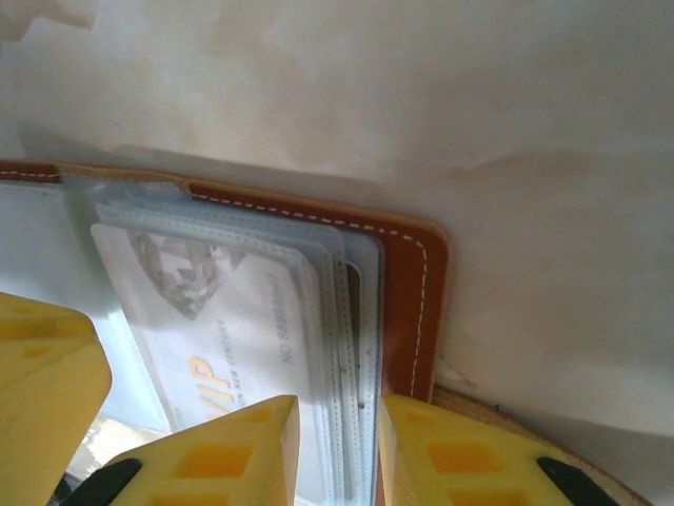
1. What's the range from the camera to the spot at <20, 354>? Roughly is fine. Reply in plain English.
The camera is separated from the spot at <20, 354> by 8 centimetres.
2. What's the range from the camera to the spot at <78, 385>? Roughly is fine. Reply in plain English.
The camera is separated from the spot at <78, 385> by 9 centimetres.
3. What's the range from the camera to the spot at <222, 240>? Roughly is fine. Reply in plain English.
The camera is separated from the spot at <222, 240> by 8 centimetres.
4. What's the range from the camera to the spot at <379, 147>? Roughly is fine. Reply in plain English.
The camera is separated from the spot at <379, 147> by 7 centimetres.
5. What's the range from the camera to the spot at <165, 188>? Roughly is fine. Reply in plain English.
The camera is separated from the spot at <165, 188> by 9 centimetres.
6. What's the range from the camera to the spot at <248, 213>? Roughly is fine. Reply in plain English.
The camera is separated from the spot at <248, 213> by 9 centimetres.
